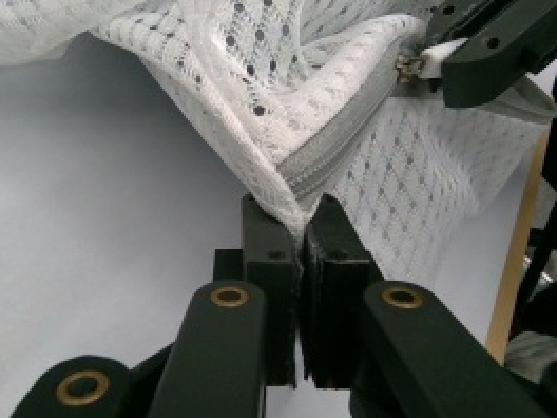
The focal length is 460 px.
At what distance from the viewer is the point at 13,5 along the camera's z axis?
0.12m

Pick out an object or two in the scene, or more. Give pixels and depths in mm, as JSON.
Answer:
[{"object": "zipper", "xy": [336, 144], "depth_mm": 103}]

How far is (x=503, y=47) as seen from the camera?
0.386 ft

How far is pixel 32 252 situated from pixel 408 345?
0.12 meters

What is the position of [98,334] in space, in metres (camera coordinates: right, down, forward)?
(-0.055, 0.038, 0.134)

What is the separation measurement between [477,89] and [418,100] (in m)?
0.03

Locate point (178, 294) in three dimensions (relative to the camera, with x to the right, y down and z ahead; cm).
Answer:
(-3.4, 2.9, 15.2)

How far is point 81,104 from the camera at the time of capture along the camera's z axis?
0.531 feet

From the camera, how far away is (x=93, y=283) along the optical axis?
0.458ft

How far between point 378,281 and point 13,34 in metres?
0.12

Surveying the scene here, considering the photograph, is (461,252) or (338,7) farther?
(461,252)

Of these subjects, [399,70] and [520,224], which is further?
[520,224]

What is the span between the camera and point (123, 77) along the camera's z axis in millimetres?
175

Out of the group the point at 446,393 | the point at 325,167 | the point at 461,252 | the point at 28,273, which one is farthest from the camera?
the point at 461,252

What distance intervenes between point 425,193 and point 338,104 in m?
0.07

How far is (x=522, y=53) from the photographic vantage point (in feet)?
0.40

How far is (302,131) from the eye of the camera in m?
0.10

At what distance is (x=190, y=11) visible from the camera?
106mm
